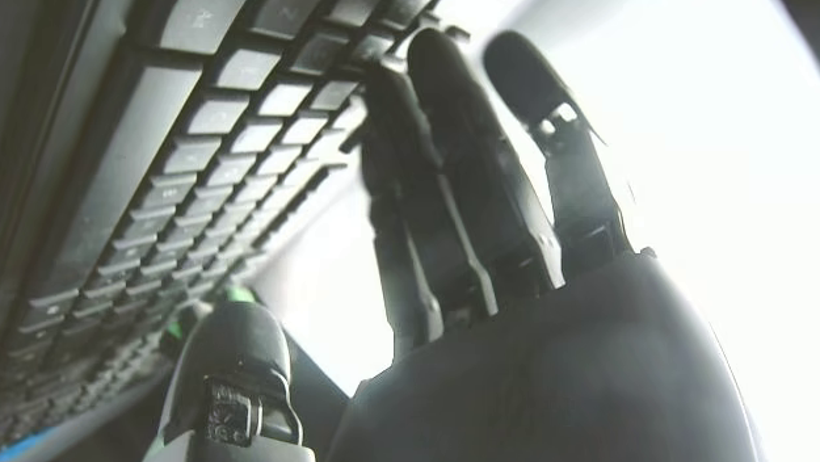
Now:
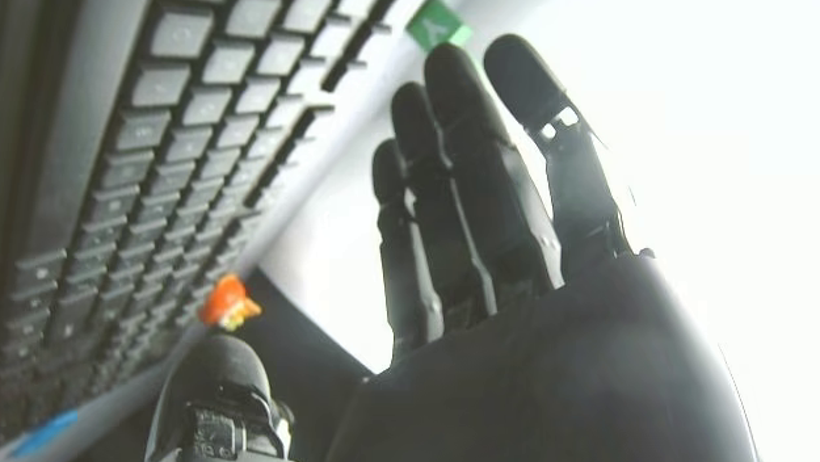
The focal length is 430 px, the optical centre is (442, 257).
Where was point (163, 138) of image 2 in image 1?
[186, 197]
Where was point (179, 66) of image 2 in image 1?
[211, 140]
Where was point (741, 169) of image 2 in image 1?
[731, 239]
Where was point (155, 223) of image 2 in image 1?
[165, 265]
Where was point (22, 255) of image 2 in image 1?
[37, 295]
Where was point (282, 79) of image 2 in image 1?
[304, 146]
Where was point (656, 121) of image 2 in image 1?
[652, 187]
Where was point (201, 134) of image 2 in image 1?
[222, 192]
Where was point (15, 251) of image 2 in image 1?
[30, 292]
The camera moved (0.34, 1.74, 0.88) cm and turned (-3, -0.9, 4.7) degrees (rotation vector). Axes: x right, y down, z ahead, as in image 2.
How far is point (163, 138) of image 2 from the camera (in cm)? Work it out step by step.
In image 1: (186, 197)
Lens distortion: small
Corrected for the turn = (186, 197) rotated by (3, 0.9, -4.7) degrees = (188, 196)
Disparity in y = 196 - 138 = 58 px
Pixels from centre = 196 - 257 = -61 px
Depth = (focal length · move down - pixels from centre · move ahead) / disparity = (430 · 1.74 - (-61) · 0.88) / 58 = (748.2 - (-53.68)) / 58 = 801.88 / 58 = 13.8 cm
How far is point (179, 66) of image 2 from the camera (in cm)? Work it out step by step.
In image 1: (211, 140)
Lens distortion: small
Corrected for the turn = (211, 140) rotated by (3, 0.9, -4.7) degrees = (207, 136)
Disparity in y = 136 - 66 = 70 px
Pixels from centre = 136 - 257 = -121 px
Depth = (focal length · move down - pixels from centre · move ahead) / disparity = (430 · 1.74 - (-121) · 0.88) / 70 = (748.2 - (-106.48)) / 70 = 854.68 / 70 = 12.2 cm
